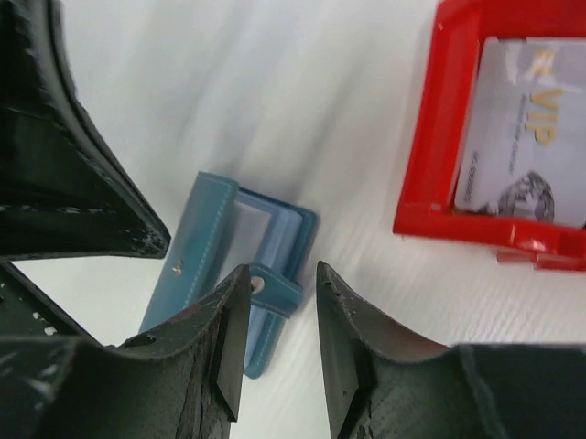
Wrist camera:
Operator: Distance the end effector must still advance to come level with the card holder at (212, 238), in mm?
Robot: Roughly 20 mm
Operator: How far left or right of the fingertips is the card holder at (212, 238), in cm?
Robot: Left: 3.3 cm
